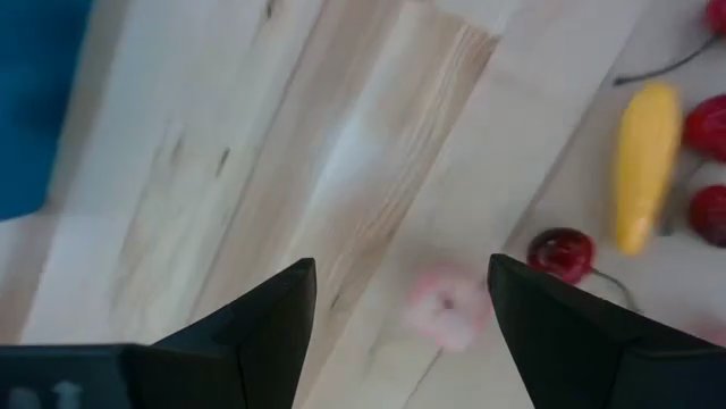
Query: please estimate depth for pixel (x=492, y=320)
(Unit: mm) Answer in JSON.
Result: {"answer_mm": 164}
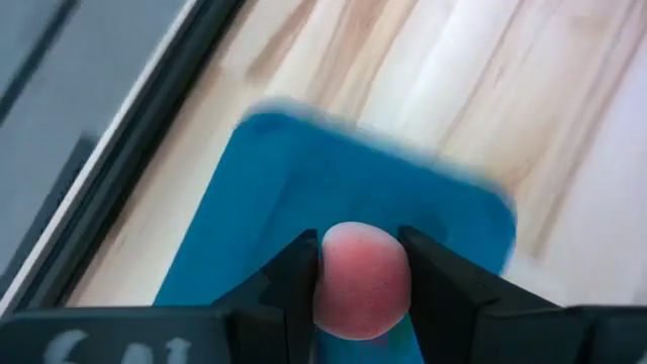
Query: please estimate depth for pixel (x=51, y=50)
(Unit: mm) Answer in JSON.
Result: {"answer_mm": 1304}
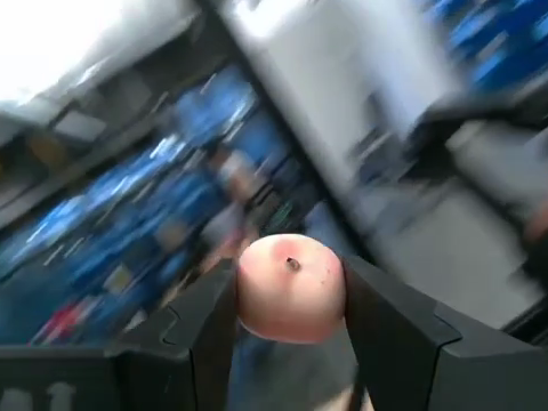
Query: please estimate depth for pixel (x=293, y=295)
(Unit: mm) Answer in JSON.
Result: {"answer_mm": 96}
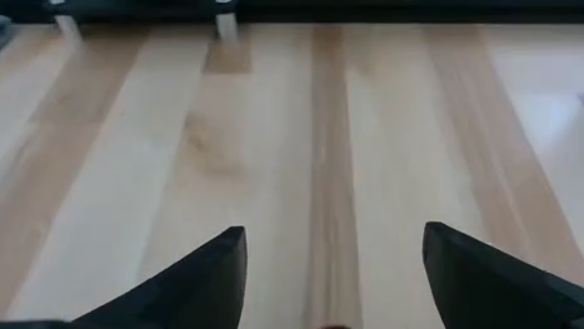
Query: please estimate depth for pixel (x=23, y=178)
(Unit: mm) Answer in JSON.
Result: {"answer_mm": 193}
